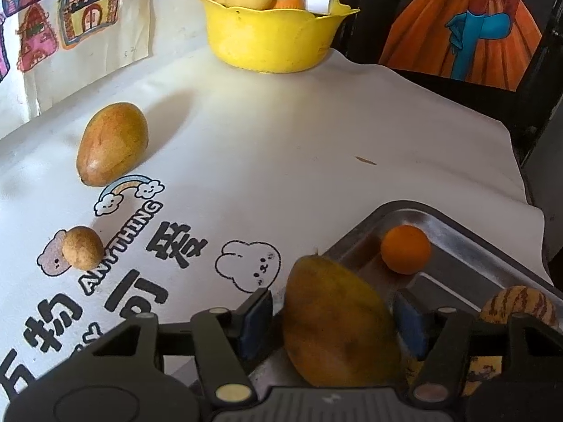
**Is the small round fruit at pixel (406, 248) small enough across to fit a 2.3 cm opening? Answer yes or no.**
No.

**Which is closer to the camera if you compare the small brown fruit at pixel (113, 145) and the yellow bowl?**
The small brown fruit.

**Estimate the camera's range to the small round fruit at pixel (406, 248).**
21.4 cm.

